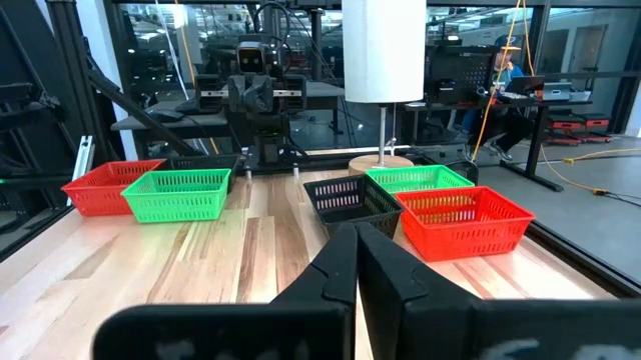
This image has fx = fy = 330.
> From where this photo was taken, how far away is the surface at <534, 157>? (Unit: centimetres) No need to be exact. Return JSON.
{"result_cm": 304}
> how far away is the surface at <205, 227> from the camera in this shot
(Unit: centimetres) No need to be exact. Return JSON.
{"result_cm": 51}
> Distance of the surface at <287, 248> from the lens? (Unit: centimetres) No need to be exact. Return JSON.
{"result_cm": 45}
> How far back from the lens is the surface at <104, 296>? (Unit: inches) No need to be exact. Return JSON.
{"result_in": 14}
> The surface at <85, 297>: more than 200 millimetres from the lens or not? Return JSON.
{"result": true}
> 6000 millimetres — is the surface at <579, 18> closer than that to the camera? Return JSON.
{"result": true}
